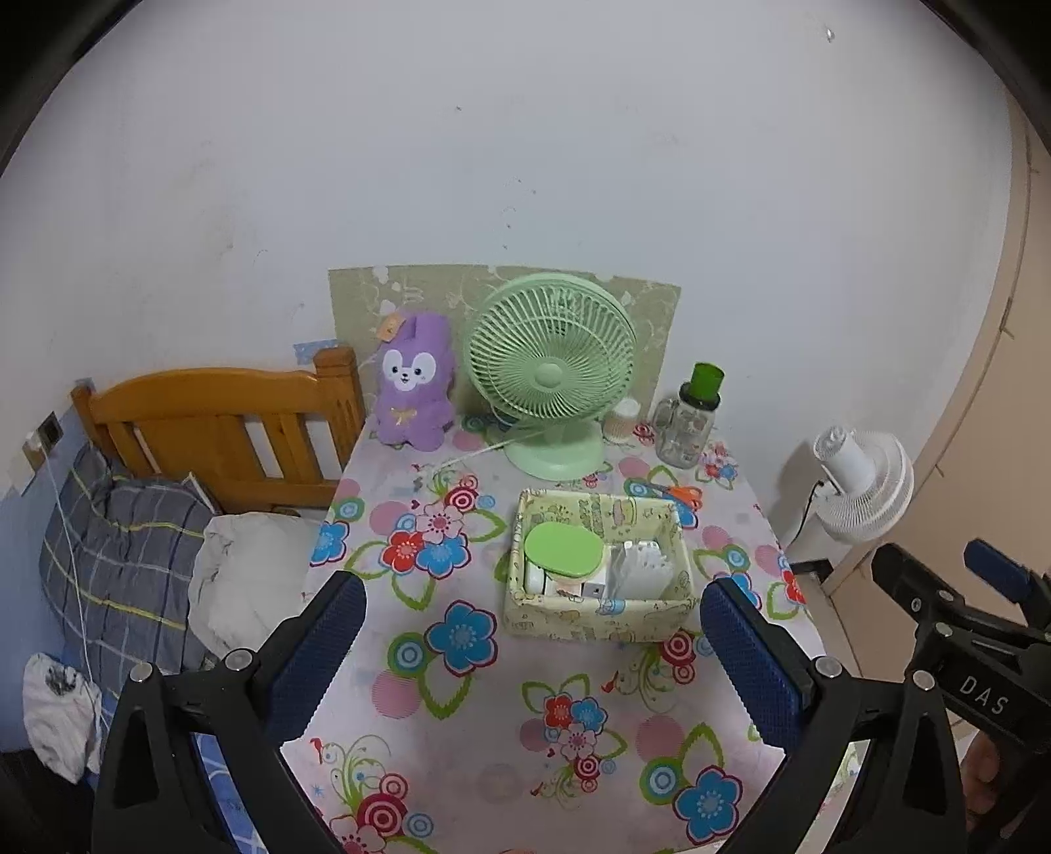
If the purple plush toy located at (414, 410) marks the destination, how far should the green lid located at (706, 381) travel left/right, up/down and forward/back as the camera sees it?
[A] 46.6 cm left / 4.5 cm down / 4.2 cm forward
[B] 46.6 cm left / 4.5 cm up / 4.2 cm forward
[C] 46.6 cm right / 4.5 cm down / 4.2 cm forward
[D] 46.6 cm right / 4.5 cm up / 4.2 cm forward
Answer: A
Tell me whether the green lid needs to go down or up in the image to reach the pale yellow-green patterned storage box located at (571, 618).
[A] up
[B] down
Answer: B
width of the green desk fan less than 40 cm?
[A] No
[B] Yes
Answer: B
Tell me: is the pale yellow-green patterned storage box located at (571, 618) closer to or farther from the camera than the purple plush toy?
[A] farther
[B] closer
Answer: B
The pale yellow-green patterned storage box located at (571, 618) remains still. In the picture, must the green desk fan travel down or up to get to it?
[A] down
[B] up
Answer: A
